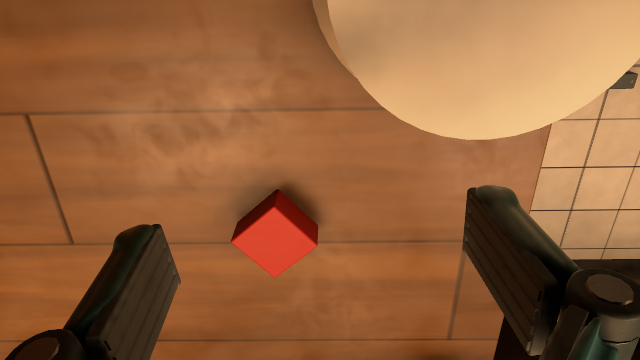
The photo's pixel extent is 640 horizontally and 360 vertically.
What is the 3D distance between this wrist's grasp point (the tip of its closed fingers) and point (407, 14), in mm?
101

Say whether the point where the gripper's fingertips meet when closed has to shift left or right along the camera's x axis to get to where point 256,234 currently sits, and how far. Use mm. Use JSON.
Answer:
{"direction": "left", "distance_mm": 49}

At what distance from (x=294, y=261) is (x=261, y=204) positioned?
0.053 meters

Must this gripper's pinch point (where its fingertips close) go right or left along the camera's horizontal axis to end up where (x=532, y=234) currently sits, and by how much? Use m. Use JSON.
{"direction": "right", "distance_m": 0.055}

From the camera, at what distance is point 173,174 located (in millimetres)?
331

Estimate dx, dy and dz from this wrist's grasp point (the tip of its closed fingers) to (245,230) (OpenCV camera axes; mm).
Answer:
(-57, 21, 184)

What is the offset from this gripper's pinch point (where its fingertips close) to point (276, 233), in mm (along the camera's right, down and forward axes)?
(-33, 24, 184)

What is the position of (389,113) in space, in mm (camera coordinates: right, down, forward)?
(52, -49, 305)

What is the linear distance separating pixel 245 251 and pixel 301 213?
0.054 meters

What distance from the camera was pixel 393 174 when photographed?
328 millimetres

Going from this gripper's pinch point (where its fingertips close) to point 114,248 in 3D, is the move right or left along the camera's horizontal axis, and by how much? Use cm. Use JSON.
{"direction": "left", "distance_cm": 5.9}

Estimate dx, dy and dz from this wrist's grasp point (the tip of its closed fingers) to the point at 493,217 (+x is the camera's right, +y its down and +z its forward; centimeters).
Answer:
(4.9, -0.8, -2.1)

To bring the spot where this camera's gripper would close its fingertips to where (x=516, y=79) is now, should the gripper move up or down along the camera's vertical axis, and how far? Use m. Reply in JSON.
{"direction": "up", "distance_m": 0.063}

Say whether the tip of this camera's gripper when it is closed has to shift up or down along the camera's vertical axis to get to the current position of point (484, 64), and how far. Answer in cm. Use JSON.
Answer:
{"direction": "up", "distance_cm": 6.9}

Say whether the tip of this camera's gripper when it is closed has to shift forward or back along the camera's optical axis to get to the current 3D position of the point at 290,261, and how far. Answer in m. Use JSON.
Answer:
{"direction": "forward", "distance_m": 0.196}

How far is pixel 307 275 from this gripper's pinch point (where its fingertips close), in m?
0.251

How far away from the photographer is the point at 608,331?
0.273ft

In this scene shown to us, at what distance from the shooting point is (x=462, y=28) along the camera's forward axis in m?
0.171

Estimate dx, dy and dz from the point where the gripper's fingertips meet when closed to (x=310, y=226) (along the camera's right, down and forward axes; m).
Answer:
(-0.007, 0.020, 0.201)

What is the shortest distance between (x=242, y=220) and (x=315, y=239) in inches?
2.50
